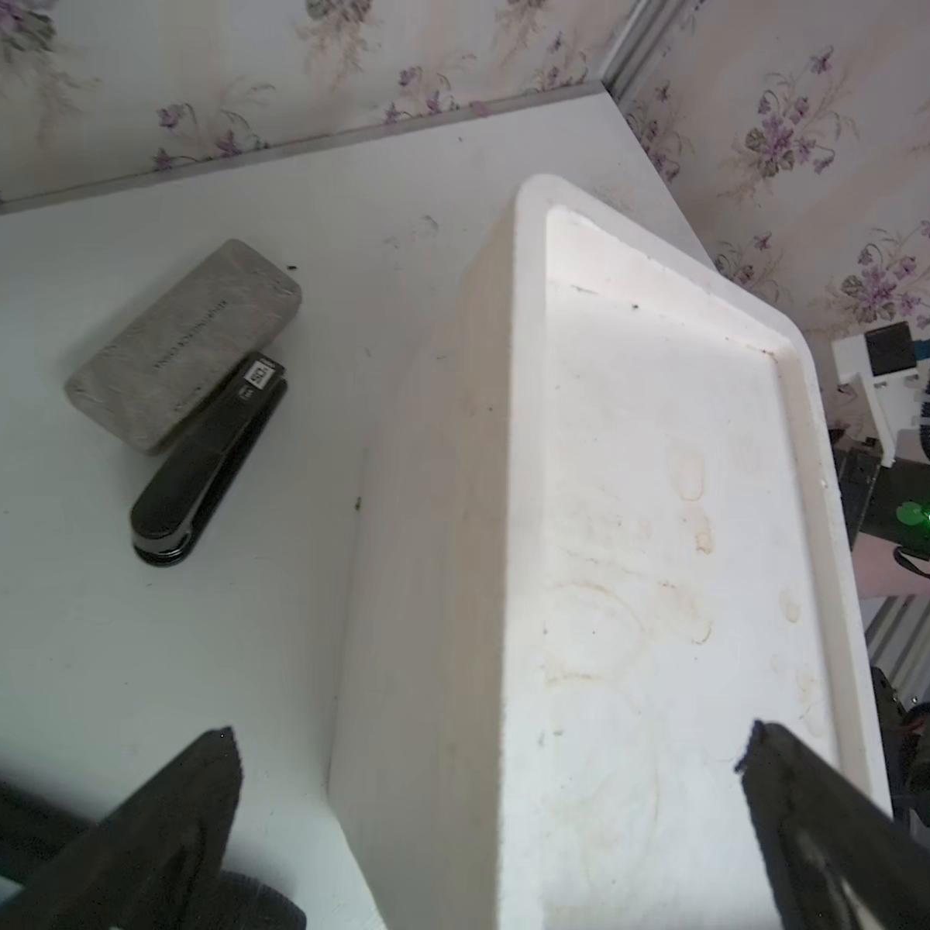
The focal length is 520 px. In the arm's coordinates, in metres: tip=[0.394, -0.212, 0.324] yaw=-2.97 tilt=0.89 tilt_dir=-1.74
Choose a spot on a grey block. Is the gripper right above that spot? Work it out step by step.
Grey block: at (151, 376)
Spot straight below the gripper: (326, 685)
Gap right in the image: about -0.137 m
Gap up in the image: about 0.184 m
Image right, in the arm's axes = (cos(yaw), sin(yaw)) = (cos(-2.97), sin(-2.97)) = (-0.985, -0.171)
Image up, in the arm's axes = (-sin(yaw), cos(yaw)) = (0.171, -0.985)
Move = gap right * image right + gap up * image up = -0.137 * (-0.985, -0.171) + 0.184 * (0.171, -0.985) = (0.166, -0.158) m
Goal = tip + move = (0.394, -0.212) + (0.166, -0.158) = (0.560, -0.370) m
Distance to move = sqrt(0.166^2 + (-0.158)^2) = 0.229 m
Lined up (within 0.02 m)? 0.229 >= 0.02, so no
